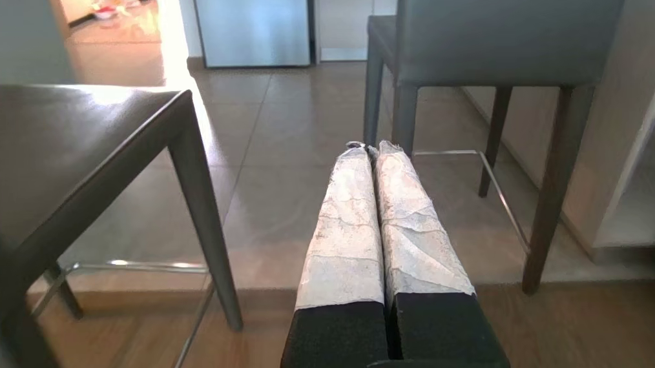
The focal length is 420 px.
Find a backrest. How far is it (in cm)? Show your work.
Position in the image: (509, 6)
Edges: (397, 14), (619, 14)
Span in the image = 619 - 397 = 222 px
Real span ≈ 36.5 cm
Depth = focal length · real span / span in the image = 420 · 36.5 / 222 = 69.1 cm
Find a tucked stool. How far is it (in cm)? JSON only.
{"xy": [35, 152], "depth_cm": 47.2}
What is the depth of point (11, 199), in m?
0.396
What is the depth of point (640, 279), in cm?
107.8
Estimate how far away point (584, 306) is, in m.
1.008
